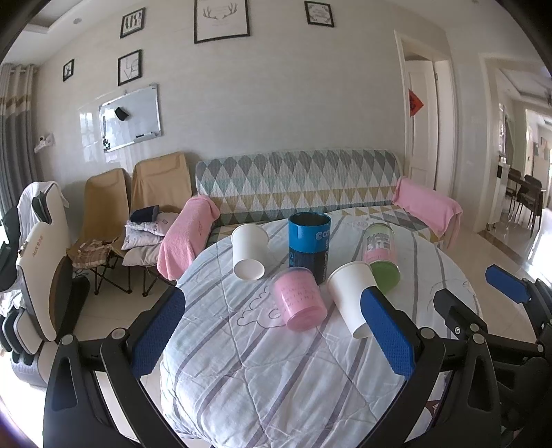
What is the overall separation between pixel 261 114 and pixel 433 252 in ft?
4.579

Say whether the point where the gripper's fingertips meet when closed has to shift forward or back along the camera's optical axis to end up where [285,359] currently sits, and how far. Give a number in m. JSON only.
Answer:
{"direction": "forward", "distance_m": 0.083}

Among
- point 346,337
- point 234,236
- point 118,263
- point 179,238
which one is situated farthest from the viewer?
point 118,263

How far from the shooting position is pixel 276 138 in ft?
4.780

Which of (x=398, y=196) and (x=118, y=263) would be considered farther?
(x=118, y=263)

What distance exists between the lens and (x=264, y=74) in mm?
1249

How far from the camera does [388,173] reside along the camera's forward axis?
1.445m

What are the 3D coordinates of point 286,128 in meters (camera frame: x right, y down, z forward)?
(0.108, -0.722, 1.434)

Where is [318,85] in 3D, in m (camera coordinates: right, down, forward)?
(0.354, -1.066, 1.320)

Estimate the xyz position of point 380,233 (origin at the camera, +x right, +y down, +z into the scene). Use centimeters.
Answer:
(19.3, 1.1, 34.0)

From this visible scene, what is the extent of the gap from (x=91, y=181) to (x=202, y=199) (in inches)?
45.06

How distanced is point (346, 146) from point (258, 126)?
70.7cm

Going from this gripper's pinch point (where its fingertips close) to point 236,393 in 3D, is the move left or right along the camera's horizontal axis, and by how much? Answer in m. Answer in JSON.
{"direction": "left", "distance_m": 0.038}

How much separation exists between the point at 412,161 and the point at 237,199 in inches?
93.51

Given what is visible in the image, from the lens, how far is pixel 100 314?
3.484 feet

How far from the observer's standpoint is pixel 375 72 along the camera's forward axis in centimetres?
128.8

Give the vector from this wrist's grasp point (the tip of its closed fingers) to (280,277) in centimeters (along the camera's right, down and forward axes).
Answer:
(1.2, 3.2, 14.4)

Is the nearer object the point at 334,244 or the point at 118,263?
the point at 334,244

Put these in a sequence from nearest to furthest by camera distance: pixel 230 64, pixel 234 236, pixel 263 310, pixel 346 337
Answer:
pixel 346 337, pixel 263 310, pixel 234 236, pixel 230 64

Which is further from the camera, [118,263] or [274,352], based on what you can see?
[118,263]

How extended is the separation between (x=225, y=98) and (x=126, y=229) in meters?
1.155

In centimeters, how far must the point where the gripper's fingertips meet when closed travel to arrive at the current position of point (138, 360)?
9.1

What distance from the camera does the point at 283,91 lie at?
1.318 m

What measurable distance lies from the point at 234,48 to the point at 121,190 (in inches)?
55.05

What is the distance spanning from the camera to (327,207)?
1.445 metres

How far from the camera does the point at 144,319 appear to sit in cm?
7.2

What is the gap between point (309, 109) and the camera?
1.391 m
